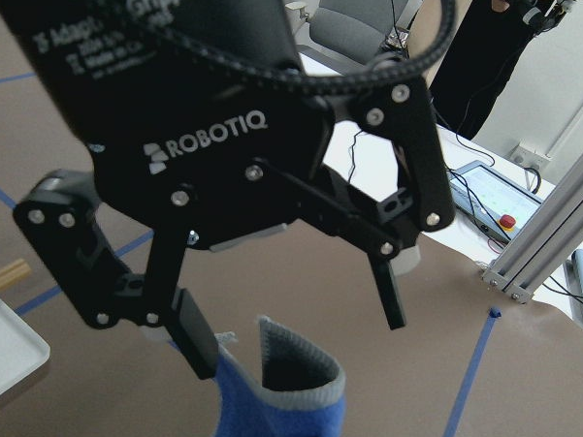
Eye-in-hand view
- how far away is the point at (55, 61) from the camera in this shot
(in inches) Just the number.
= 4.2
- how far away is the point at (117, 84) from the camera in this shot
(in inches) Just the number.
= 4.4
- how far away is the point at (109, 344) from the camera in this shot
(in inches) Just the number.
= 16.9
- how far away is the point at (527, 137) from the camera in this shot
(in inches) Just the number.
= 88.6
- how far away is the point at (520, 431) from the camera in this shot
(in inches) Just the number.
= 18.9
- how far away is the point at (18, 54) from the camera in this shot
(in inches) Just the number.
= 31.2
